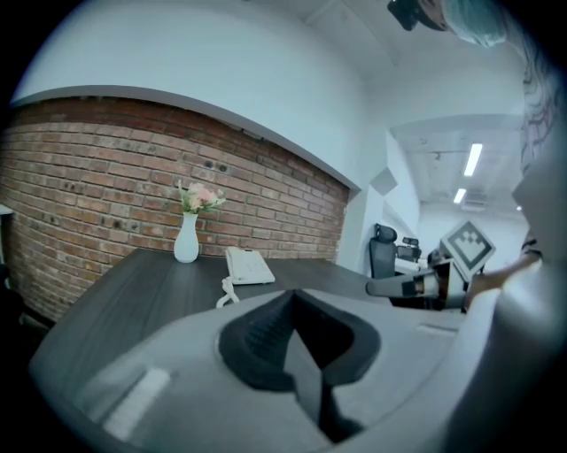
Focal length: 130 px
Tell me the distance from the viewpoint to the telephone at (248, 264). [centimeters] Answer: Roughly 53.4 centimeters
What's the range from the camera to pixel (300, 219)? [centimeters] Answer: Roughly 94.1 centimeters
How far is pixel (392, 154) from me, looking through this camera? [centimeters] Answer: Roughly 101.5 centimeters
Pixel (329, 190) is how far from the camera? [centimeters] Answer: Roughly 106.9 centimeters
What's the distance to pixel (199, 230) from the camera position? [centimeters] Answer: Roughly 59.4 centimeters
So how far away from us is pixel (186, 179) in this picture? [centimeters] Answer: Roughly 52.9 centimeters
